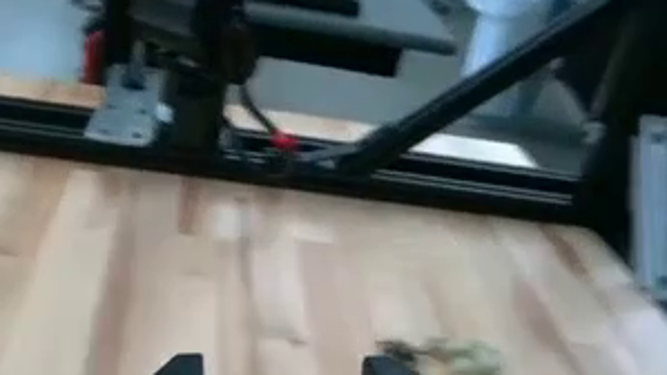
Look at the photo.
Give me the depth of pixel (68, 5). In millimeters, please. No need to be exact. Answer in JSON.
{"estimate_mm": 3736}
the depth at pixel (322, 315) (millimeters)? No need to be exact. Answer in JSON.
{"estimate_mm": 459}
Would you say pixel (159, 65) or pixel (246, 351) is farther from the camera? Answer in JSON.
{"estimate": "pixel (159, 65)"}
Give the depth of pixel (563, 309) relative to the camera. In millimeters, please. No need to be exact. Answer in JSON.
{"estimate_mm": 537}
